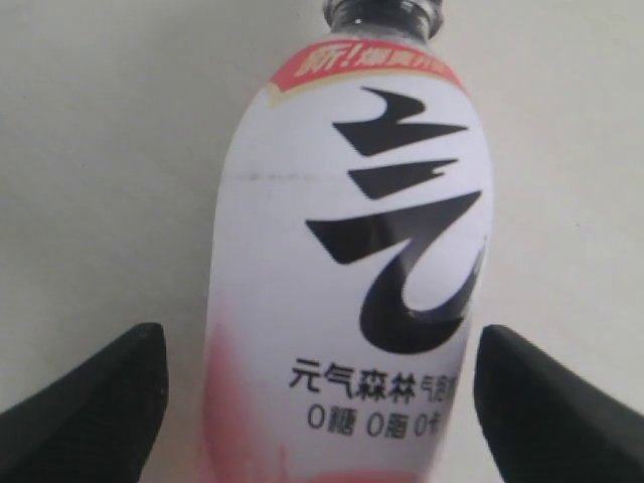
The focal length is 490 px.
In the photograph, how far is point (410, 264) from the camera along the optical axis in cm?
9.3

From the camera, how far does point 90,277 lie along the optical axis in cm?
15.2

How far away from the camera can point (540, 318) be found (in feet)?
0.54

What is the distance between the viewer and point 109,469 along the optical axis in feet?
0.30

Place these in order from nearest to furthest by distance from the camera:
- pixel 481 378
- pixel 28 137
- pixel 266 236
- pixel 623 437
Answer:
pixel 623 437
pixel 266 236
pixel 481 378
pixel 28 137

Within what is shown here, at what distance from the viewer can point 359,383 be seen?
9.2 cm

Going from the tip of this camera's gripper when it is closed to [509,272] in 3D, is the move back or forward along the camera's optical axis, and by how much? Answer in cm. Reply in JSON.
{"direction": "forward", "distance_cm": 4.5}

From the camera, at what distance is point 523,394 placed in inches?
3.79

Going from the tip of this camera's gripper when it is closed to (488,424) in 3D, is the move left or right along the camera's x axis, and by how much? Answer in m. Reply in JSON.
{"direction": "right", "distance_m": 0.036}

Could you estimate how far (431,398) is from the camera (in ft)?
0.32

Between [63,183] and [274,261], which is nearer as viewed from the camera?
[274,261]

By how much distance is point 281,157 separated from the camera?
0.10 meters

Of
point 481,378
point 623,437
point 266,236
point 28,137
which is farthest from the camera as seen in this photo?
point 28,137

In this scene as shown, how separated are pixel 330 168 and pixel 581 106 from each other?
0.400ft

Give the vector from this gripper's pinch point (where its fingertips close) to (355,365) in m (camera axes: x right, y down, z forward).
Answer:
(0.005, -0.007, -0.029)

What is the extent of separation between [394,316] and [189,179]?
3.56 inches

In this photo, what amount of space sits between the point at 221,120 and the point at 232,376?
91mm

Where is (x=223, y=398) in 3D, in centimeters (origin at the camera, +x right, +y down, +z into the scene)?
(-1.9, 3.4, 9.7)

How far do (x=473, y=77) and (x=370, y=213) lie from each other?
0.10 metres

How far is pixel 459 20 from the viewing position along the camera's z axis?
0.17m

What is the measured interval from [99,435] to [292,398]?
0.03 meters

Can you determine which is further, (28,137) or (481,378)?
(28,137)

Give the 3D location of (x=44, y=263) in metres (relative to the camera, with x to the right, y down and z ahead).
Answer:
(-0.083, 0.012, 0.151)

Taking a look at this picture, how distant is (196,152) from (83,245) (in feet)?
0.15

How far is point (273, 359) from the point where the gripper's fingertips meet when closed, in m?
0.03

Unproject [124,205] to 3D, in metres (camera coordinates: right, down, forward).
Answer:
(-0.061, -0.005, 0.155)
